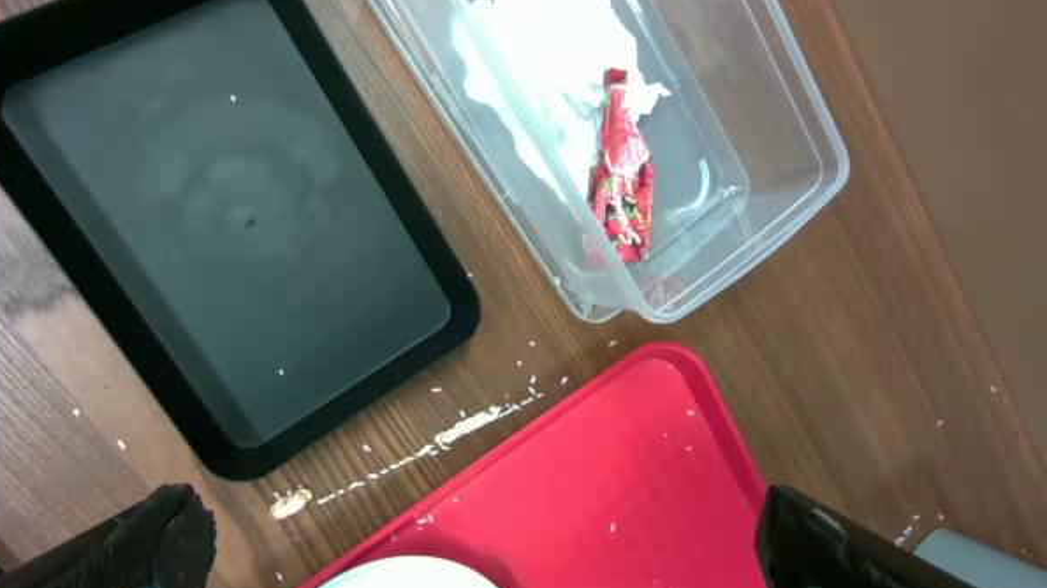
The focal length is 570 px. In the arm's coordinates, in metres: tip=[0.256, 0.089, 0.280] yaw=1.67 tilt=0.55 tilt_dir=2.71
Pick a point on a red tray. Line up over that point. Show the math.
Red tray: pixel (599, 514)
Where the gripper would land: (348, 365)
Error right in the picture ≈ 0.187 m
Error up in the picture ≈ -0.115 m
Picture right, in the arm's axes = (cos(yaw), sin(yaw)) = (cos(1.67), sin(1.67)) = (-0.099, 0.995)
Picture up, in the arm's axes = (-sin(yaw), cos(yaw)) = (-0.995, -0.099)
Move = error right · picture right + error up · picture up = 0.187 · (-0.099, 0.995) + (-0.115) · (-0.995, -0.099) = (0.096, 0.197) m
Target = tip + move = (0.256, 0.089) + (0.096, 0.197) = (0.352, 0.286) m
Length of the move = √(0.096² + 0.197²) = 0.219 m
Lined up before the move (within 0.02 m)? 0.219 ≥ 0.02, so no
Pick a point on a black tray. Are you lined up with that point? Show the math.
Black tray: pixel (205, 180)
Where the gripper would land: (348, 365)
Error right in the picture ≈ -0.088 m
Error up in the picture ≈ 0.115 m
Picture right, in the arm's axes = (cos(yaw), sin(yaw)) = (cos(1.67), sin(1.67)) = (-0.099, 0.995)
Picture up, in the arm's axes = (-sin(yaw), cos(yaw)) = (-0.995, -0.099)
Move = error right · picture right + error up · picture up = -0.088 · (-0.099, 0.995) + 0.115 · (-0.995, -0.099) = (-0.106, -0.099) m
Target = tip + move = (0.256, 0.089) + (-0.106, -0.099) = (0.150, -0.010) m
Length of the move = √((-0.106)² + (-0.099)²) = 0.145 m
Lined up (within 0.02 m)? 0.145 ≥ 0.02, so no
